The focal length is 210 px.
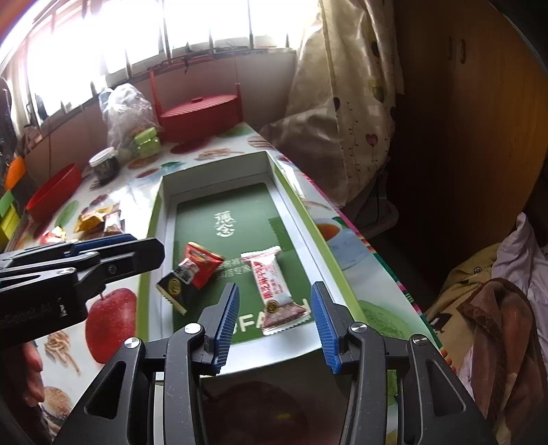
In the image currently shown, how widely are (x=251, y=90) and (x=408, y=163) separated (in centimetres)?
64.5

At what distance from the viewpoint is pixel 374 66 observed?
1.306 ft

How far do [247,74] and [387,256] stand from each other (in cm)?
90.6

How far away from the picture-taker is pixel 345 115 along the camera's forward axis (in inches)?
20.15

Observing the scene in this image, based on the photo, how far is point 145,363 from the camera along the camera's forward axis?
6.0 centimetres

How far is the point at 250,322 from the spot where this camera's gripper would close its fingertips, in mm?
41

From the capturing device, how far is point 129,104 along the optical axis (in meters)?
0.369

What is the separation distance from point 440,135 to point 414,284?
599 mm

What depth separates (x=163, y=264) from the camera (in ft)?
0.624

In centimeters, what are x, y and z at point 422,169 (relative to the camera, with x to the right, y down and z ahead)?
(57.6, -24.5, 64.0)

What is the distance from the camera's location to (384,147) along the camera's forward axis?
1.732 feet

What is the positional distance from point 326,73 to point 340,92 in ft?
0.477

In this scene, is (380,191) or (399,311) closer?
(399,311)

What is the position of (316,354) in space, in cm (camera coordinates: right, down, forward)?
(3.0, 8.5, 12.8)

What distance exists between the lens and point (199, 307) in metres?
0.158

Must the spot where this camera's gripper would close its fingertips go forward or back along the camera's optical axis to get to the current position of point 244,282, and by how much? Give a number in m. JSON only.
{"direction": "forward", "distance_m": 0.044}

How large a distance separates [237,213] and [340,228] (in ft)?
0.373

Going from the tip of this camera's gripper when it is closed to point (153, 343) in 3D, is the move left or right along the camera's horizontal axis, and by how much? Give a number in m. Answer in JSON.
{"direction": "left", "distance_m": 0.052}

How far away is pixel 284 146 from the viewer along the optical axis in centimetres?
63.1

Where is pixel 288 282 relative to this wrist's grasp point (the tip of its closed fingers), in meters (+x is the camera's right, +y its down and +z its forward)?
(0.011, 0.004, 0.040)

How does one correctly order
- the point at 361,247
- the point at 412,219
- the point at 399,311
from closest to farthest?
the point at 399,311 → the point at 361,247 → the point at 412,219

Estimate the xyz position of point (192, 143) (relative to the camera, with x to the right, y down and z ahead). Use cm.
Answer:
(-18.3, -20.3, 42.3)

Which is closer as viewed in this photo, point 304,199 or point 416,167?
point 304,199

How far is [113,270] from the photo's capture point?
0.081 meters

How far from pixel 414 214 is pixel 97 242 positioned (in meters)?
0.950

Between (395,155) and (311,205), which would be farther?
(395,155)

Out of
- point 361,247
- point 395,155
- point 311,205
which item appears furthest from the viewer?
point 395,155
